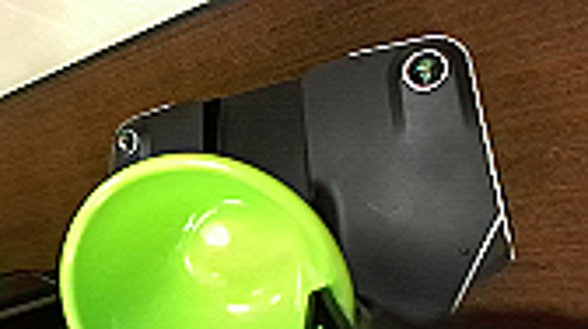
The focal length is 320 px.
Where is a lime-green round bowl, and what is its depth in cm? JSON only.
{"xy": [201, 250], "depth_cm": 16.6}
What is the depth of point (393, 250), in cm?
39.9
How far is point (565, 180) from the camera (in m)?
0.45
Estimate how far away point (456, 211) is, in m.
0.38
